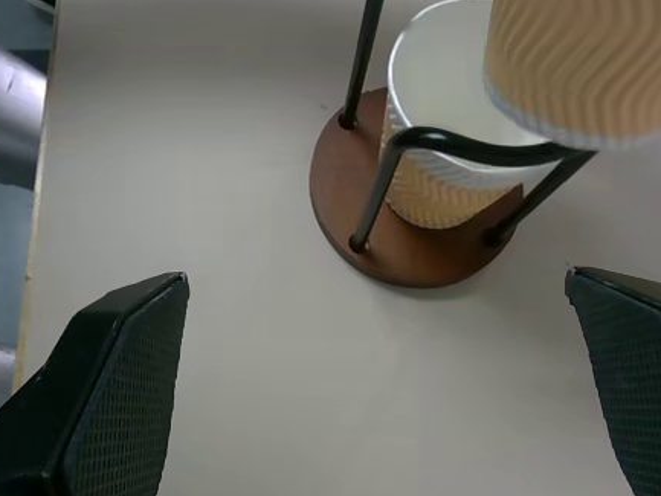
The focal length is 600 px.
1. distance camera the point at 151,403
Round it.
~8 cm
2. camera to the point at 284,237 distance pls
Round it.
~30 cm
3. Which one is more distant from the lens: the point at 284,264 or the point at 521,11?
the point at 284,264
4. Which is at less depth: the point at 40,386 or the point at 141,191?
the point at 40,386
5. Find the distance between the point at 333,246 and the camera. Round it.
~30 cm
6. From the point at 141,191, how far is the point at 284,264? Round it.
~8 cm
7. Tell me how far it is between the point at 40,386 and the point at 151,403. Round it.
~2 cm
